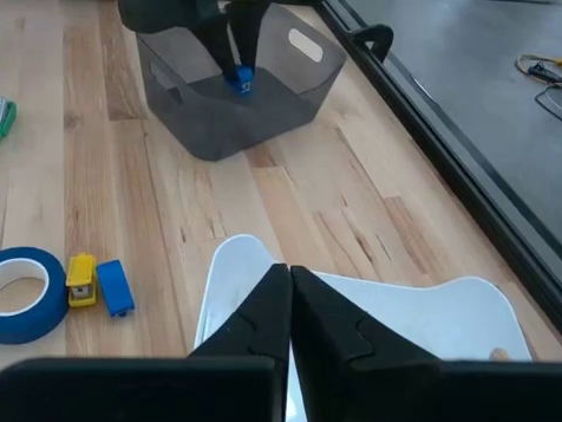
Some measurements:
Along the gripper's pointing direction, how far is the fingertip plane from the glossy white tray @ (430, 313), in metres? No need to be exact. 0.14 metres
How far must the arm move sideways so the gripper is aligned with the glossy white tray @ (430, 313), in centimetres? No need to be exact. right 12 centimetres
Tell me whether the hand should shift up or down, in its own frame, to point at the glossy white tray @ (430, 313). down
